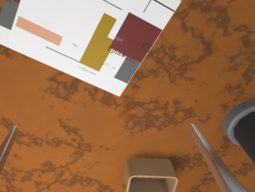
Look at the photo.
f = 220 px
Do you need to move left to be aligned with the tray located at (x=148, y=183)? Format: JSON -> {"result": false}
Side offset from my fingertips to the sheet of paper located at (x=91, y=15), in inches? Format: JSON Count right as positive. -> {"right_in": -0.3}
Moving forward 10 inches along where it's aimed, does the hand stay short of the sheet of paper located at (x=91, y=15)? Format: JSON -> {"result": false}
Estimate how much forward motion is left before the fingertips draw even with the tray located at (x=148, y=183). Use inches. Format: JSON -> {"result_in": 7.1}
